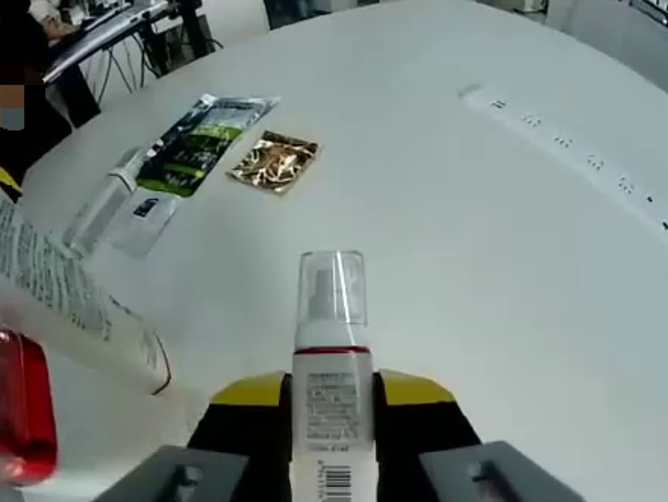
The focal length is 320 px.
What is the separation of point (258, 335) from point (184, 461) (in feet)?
0.394

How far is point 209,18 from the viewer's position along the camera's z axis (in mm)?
1406

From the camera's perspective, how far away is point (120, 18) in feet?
1.320

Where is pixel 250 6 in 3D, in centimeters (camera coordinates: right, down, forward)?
(-51.5, -146.9, 146.8)

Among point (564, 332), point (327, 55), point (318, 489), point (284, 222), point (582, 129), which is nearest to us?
point (318, 489)

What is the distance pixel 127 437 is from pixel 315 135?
0.284 metres

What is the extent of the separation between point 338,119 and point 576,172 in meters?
0.237

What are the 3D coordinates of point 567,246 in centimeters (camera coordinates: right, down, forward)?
(16.7, -0.1, 18.5)

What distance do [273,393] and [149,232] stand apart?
0.664 feet

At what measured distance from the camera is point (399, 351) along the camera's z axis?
16.4 centimetres

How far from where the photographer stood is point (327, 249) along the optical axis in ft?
0.677

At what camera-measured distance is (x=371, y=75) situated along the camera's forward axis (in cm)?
34.5

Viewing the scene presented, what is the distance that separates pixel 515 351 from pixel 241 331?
0.521 feet

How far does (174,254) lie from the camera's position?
218 mm

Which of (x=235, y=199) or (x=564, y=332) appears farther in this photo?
(x=235, y=199)

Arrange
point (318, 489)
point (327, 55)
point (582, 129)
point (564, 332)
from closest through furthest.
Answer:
point (318, 489) < point (564, 332) < point (582, 129) < point (327, 55)

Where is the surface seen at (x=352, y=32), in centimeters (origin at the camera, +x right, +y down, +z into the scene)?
(3.1, -37.6, 45.8)

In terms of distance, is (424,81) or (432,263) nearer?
(432,263)

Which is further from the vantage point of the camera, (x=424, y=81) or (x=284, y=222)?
(x=424, y=81)

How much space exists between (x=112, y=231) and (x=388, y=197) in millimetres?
242

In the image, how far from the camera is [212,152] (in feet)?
0.919

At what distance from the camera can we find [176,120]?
33.7 centimetres

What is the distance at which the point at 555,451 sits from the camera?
4.53 inches
